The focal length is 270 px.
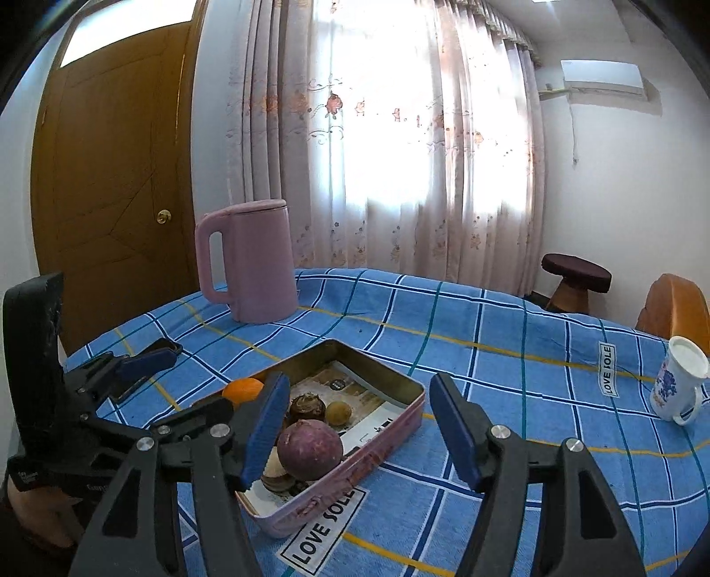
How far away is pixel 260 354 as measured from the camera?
382 millimetres

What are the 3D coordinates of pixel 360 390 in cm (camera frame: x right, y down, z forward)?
(0.4, 10.1, 31.6)

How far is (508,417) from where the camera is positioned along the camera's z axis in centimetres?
25.5

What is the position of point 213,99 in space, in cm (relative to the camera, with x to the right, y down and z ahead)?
(-56.3, -80.5, 72.3)

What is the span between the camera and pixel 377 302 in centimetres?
48.3

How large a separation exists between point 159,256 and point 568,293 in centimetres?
243.0

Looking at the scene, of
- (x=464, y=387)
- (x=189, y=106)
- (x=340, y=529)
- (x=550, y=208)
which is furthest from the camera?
(x=550, y=208)

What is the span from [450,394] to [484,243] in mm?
1804

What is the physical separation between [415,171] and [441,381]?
4.527 feet

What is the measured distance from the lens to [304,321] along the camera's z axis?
481 mm

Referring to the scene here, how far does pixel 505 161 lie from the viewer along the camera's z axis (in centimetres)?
157.9

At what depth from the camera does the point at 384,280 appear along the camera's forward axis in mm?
501

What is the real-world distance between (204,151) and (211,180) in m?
0.14

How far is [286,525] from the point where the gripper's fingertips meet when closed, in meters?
0.14

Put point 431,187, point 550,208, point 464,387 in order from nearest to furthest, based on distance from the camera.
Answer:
point 464,387 → point 431,187 → point 550,208

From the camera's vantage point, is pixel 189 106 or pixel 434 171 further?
pixel 434 171

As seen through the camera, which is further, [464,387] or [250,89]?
[250,89]

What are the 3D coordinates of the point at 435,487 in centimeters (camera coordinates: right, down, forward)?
(6.8, 15.8, 19.2)

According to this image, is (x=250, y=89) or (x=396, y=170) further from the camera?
(x=396, y=170)

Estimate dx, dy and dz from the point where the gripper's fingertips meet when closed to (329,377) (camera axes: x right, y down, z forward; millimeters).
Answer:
(-37, 55, 208)

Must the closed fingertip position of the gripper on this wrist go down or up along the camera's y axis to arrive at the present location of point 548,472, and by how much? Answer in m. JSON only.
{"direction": "down", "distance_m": 0.018}

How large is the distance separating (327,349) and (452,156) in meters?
1.40

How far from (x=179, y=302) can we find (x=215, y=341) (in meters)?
0.16

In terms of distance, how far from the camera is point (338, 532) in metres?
0.16

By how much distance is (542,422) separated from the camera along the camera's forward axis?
9.35 inches

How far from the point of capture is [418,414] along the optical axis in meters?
0.25

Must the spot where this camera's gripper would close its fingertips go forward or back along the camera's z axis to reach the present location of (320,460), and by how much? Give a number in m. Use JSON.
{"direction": "forward", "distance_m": 0.037}
